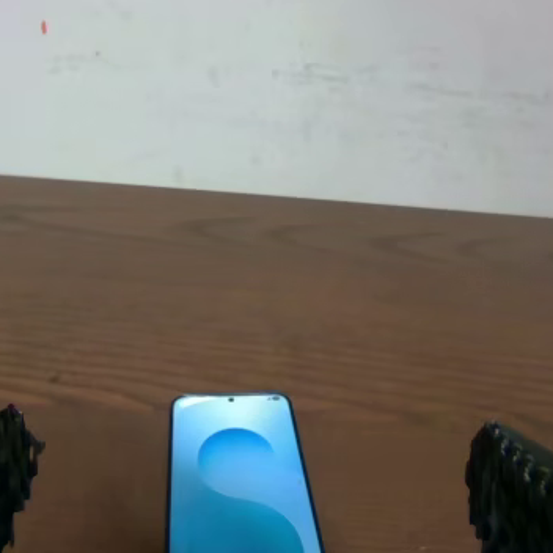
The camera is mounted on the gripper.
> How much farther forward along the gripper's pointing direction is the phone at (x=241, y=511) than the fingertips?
10.5cm.
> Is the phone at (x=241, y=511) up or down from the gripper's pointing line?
Down.
